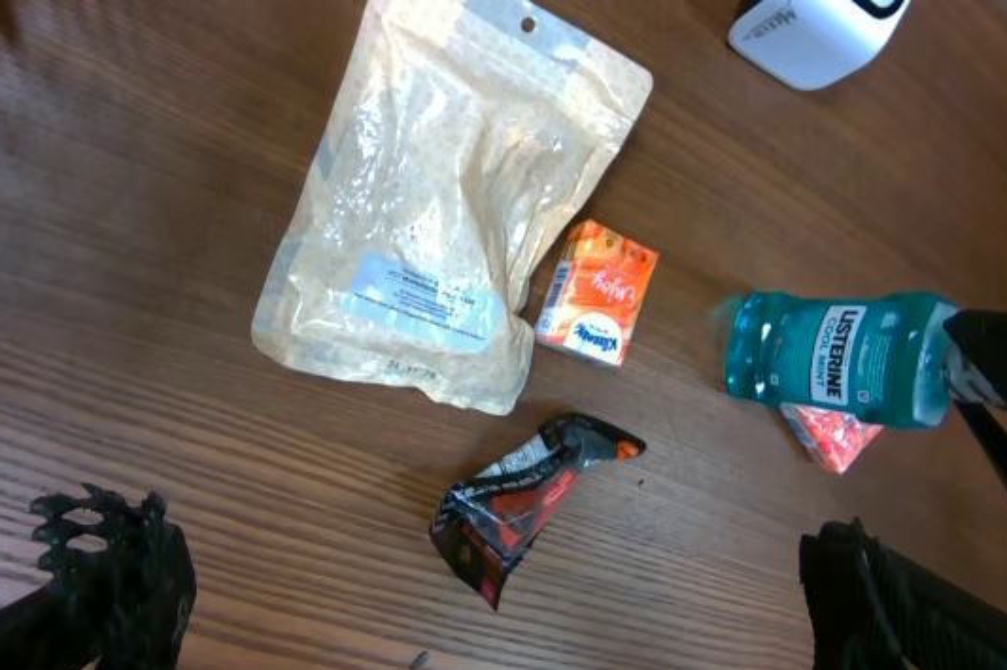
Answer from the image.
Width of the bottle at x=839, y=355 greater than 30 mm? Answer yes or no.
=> Yes.
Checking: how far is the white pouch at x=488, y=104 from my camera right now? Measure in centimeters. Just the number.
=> 32.0
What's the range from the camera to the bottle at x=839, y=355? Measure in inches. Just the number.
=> 13.7
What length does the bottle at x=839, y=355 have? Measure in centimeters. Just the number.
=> 12.9
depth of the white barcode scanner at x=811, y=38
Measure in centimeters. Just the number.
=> 38.6
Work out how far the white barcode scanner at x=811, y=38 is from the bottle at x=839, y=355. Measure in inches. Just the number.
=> 8.1
